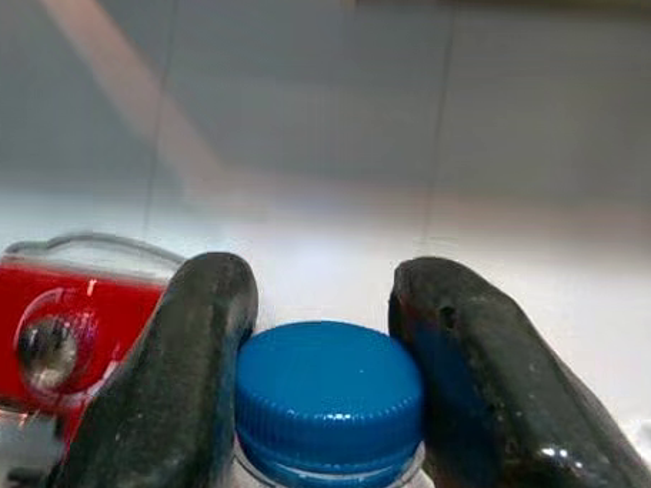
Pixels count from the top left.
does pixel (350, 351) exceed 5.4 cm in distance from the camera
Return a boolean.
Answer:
True
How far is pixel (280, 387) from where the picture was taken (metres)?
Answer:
0.076
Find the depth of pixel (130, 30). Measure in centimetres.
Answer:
60.0
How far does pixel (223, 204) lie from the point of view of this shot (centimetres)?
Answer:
59.4
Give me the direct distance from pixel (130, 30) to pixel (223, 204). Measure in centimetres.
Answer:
21.6
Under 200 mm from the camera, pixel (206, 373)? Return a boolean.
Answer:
True
